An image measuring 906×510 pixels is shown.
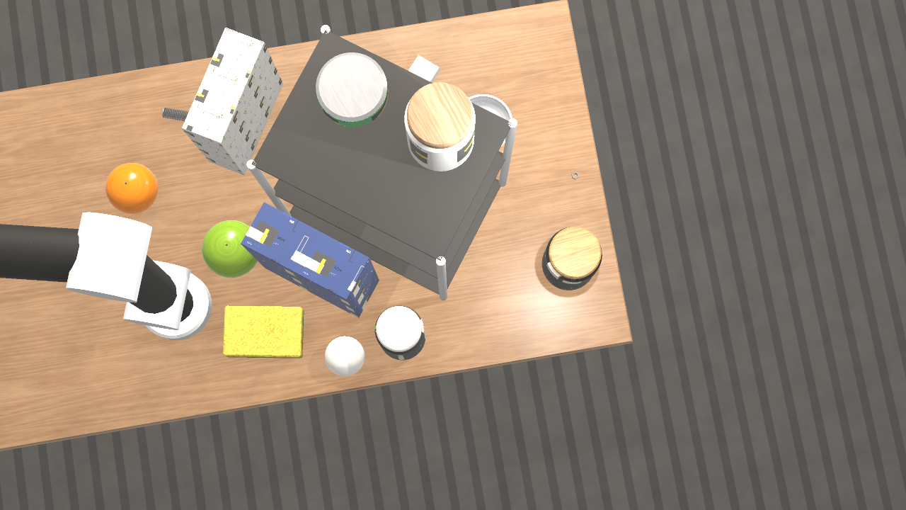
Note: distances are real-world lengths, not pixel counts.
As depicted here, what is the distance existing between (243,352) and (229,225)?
0.595 ft

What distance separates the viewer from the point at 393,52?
6.528 ft

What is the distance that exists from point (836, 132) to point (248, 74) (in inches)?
52.83

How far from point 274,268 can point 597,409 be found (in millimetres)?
924

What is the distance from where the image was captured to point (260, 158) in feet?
5.258

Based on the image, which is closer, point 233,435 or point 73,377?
point 73,377

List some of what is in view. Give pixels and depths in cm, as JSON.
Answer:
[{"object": "jar", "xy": [571, 258], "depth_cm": 182.4}]

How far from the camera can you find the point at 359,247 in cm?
193.8

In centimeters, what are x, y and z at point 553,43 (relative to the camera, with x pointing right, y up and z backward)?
(15.1, 31.6, -199.1)

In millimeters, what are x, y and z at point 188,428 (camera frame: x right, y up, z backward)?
(-506, -333, -2547)

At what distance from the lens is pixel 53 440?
6.247 feet

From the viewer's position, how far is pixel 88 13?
8.767 ft

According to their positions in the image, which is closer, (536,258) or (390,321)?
(390,321)

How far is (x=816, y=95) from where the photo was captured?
8.674 ft

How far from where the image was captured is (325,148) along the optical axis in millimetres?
1604

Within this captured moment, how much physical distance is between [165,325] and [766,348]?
127.6 centimetres

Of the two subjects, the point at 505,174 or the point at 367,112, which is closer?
the point at 367,112

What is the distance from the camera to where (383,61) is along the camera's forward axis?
162.1 cm
